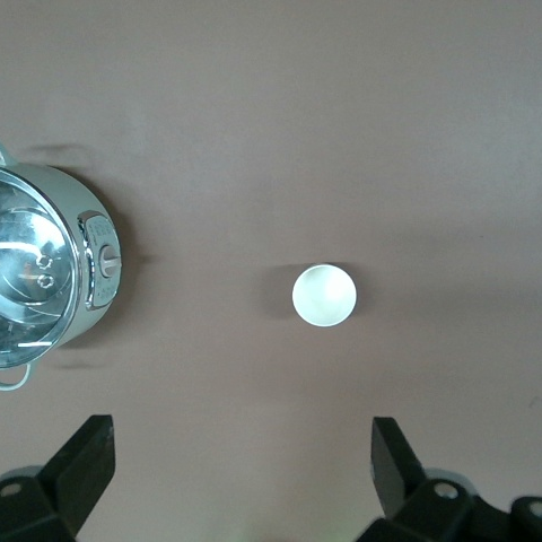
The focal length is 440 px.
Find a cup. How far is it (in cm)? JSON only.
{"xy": [325, 293], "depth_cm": 53.8}
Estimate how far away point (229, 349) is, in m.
0.644
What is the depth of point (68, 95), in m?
0.590
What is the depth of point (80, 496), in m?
0.127
